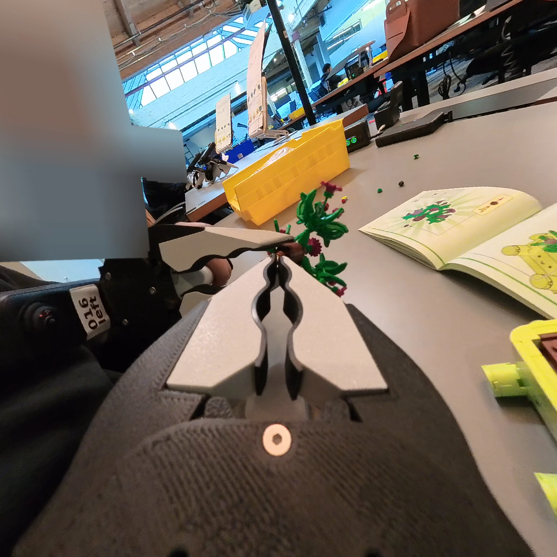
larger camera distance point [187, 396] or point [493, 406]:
point [493, 406]
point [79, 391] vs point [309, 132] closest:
point [79, 391]
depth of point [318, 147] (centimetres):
50.6
